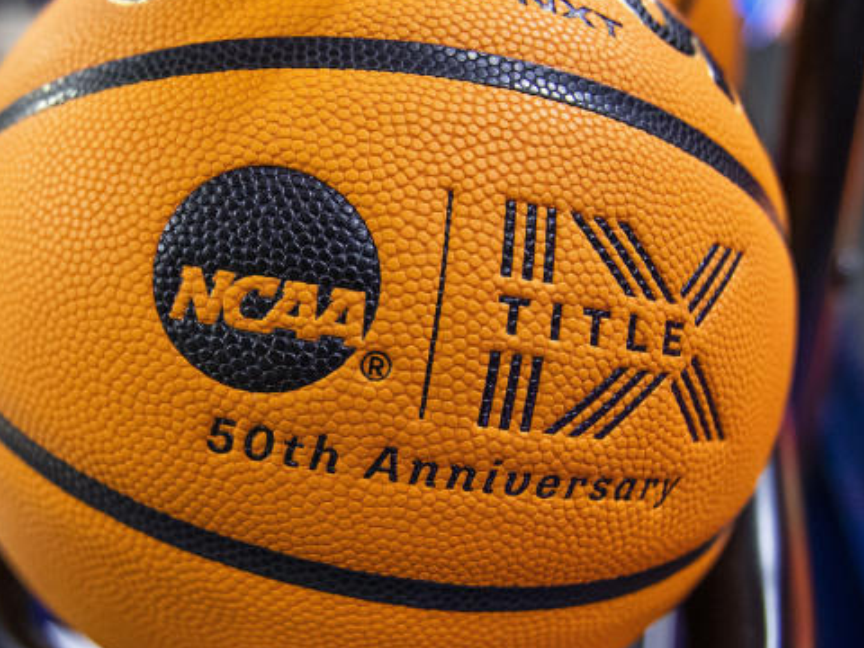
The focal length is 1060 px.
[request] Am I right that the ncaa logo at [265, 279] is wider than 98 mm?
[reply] no
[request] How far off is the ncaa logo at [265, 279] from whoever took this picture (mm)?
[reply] 266 mm
